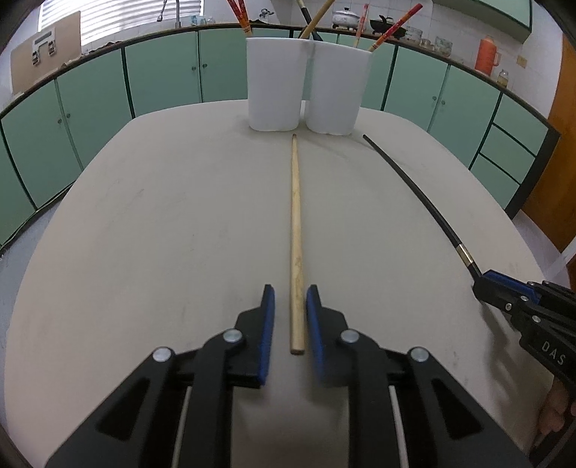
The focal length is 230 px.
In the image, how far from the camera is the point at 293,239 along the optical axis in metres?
0.152

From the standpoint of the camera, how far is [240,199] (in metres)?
0.178

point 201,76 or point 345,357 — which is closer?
point 345,357

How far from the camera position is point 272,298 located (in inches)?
4.40

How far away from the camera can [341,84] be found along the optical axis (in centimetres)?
22.6

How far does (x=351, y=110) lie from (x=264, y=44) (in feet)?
0.446

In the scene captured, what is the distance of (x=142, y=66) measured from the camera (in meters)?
0.880

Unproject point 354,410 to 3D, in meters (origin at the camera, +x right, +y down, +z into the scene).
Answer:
(0.018, 0.049, 0.048)

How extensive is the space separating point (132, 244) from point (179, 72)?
4.964 feet

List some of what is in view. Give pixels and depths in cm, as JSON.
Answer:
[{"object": "beige table", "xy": [175, 224], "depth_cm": 15.6}, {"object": "light wooden chopstick", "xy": [296, 231], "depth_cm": 15.6}]

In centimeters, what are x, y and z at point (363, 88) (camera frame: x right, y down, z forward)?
(9.5, -18.3, 23.6)

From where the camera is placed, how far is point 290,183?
0.197m

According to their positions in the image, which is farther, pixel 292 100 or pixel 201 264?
pixel 292 100

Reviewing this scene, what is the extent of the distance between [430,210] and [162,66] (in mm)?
1563

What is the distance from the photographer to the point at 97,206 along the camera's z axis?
16.7 centimetres

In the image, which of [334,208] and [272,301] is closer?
[272,301]

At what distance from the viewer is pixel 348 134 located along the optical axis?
0.286 metres

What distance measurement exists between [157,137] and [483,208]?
17.25 inches
